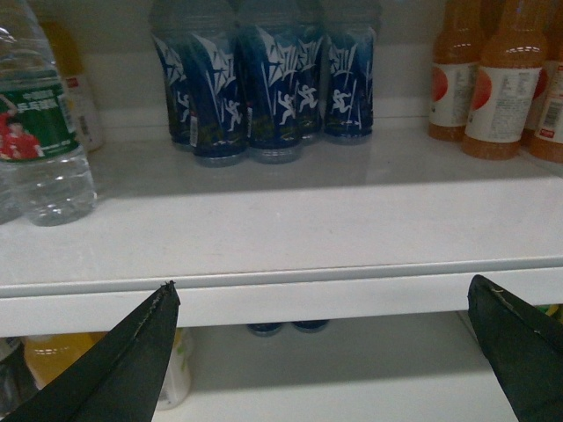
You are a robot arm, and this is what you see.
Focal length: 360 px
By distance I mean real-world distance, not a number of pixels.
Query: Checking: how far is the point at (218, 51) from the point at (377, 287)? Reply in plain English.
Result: The point at (218, 51) and the point at (377, 287) sit about 290 mm from each other.
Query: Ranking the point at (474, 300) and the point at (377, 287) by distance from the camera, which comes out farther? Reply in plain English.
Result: Out of the point at (474, 300) and the point at (377, 287), the one further from the camera is the point at (377, 287).
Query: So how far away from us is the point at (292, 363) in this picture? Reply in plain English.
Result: In this image, the depth of the point at (292, 363) is roughly 540 mm.
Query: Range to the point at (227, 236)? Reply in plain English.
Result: From where the picture was taken, the point at (227, 236) is about 300 mm away.
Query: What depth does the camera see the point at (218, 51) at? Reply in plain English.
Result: The camera is separated from the point at (218, 51) by 370 mm.
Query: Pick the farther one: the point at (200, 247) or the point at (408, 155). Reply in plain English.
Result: Of the pair the point at (200, 247) and the point at (408, 155), the one farther out is the point at (408, 155).
